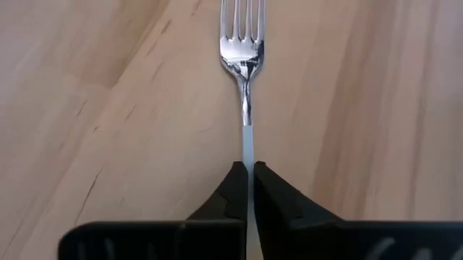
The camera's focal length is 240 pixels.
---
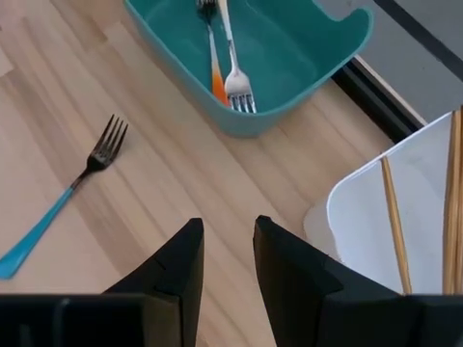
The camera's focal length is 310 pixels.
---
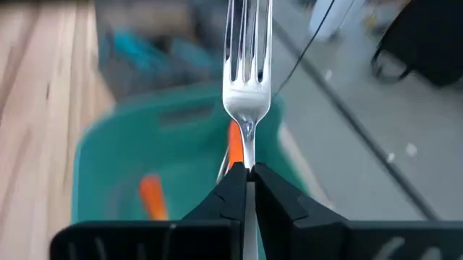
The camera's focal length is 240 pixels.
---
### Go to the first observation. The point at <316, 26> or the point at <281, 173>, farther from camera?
the point at <316, 26>

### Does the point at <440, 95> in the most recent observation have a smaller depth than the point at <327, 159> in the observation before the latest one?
no

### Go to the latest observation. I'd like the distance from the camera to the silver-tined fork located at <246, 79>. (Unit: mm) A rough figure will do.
around 109 mm

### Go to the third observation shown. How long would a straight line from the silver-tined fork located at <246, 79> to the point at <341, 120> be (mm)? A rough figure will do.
around 1513 mm

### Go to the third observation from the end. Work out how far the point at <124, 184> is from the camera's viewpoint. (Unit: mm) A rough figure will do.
around 96 mm

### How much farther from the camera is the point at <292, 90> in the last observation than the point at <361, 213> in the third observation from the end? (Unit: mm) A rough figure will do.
1460 mm

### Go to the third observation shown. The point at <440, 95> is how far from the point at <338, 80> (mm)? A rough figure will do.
around 787 mm

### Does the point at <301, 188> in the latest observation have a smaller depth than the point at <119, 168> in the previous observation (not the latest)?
yes

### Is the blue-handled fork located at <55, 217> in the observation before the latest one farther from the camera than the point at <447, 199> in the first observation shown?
yes

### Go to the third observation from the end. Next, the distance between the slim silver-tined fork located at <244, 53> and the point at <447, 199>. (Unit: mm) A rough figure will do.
around 120 mm

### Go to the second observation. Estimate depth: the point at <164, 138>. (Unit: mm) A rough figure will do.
around 296 mm

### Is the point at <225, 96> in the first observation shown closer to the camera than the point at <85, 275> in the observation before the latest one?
yes

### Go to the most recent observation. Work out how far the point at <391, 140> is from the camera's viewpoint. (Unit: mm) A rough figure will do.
around 1403 mm

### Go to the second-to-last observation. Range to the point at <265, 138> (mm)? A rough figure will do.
around 304 mm

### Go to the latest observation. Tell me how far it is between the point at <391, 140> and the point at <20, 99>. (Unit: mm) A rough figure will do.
around 1668 mm

